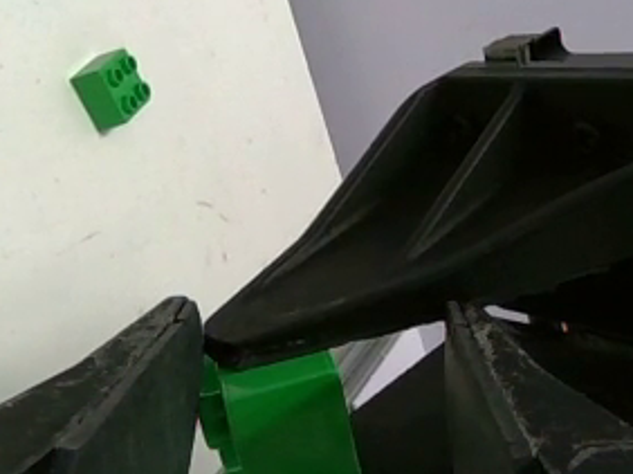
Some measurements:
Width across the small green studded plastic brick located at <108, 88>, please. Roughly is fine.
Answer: 3 cm
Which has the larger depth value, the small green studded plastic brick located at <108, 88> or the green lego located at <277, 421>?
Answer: The small green studded plastic brick
